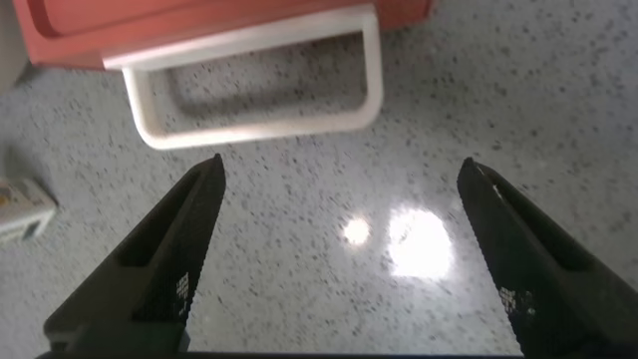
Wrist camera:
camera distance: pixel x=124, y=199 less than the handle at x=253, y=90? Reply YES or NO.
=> NO
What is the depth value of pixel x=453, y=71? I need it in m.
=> 0.185 m
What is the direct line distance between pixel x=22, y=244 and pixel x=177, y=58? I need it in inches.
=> 11.3 in
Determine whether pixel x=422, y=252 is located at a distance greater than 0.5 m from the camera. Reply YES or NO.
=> NO
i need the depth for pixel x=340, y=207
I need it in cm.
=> 22.3 cm
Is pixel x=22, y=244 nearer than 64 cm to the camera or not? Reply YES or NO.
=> YES
